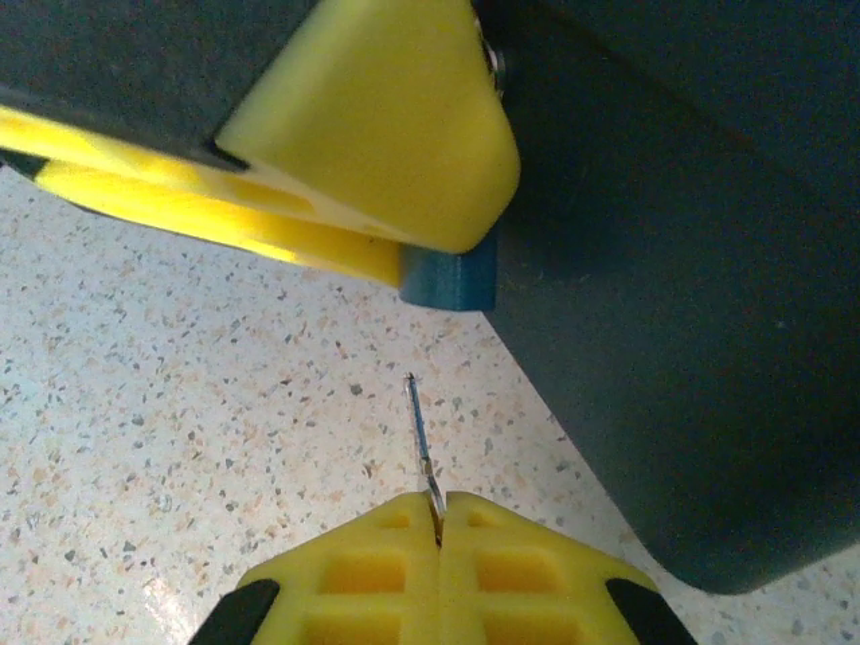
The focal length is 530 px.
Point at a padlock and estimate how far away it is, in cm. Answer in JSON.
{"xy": [450, 280], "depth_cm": 8.5}
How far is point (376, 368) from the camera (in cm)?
15.7
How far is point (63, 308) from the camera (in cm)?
19.3
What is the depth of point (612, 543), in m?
0.123
